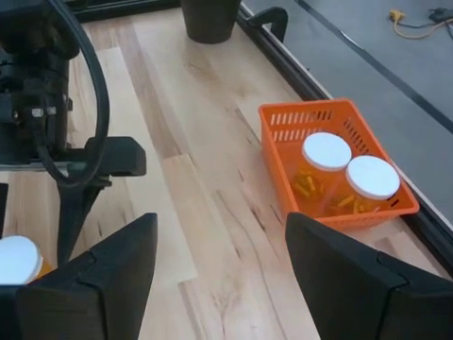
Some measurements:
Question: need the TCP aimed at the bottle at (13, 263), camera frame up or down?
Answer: Down

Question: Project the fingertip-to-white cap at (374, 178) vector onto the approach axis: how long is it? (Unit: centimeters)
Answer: 15.8 centimeters

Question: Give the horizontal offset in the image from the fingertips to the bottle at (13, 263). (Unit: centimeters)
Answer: 14.6 centimeters left

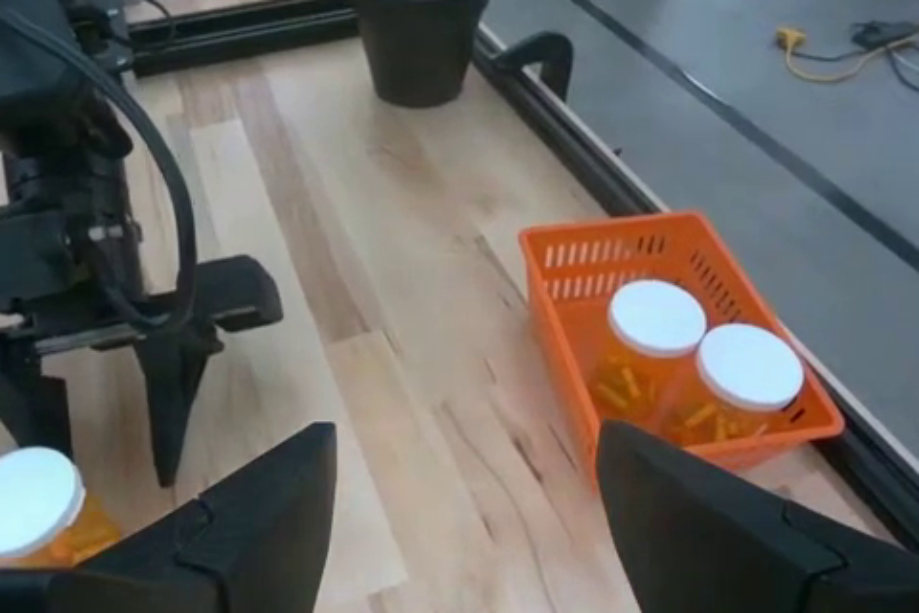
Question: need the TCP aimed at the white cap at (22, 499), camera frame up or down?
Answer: Down

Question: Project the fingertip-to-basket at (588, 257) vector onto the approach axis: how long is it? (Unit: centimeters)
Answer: 27.1 centimeters

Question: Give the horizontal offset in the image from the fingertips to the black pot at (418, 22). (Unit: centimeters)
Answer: 0.5 centimeters left

